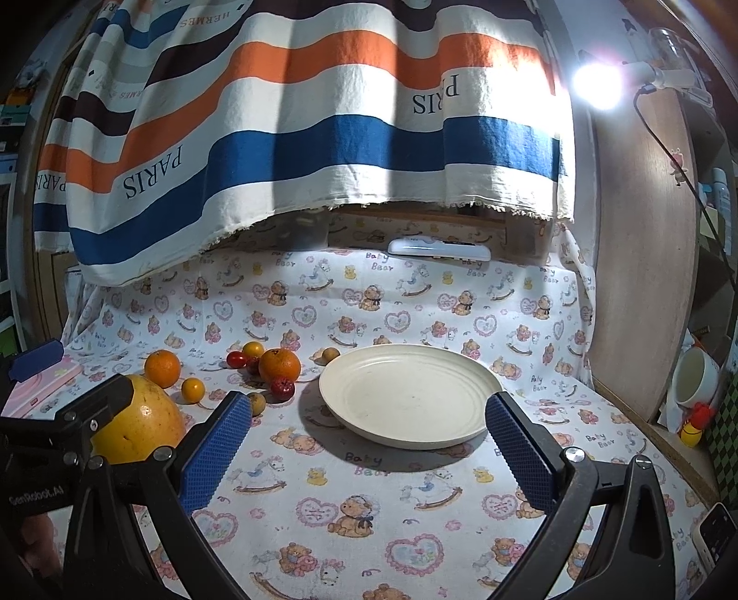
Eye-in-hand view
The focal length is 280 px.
> Would you say the oranges located at (x=279, y=364) is behind the yellow fruit located at (x=138, y=423), depth-wise, from the camera's view?
yes
> The bare plate located at (x=410, y=394) and the surface at (x=384, y=199): which one is nearer to the camera?
the bare plate located at (x=410, y=394)
> depth of the surface at (x=267, y=211)
Answer in cm.
30.7 centimeters
> the depth at the surface at (x=400, y=443)? Answer in cm.
20.1 centimeters
> Is the camera closer to the surface at (x=489, y=468) than to the surface at (x=389, y=156)?
yes
> The oranges located at (x=279, y=364) is how far from the surface at (x=215, y=94)? Answer in cm.
37.1 centimeters
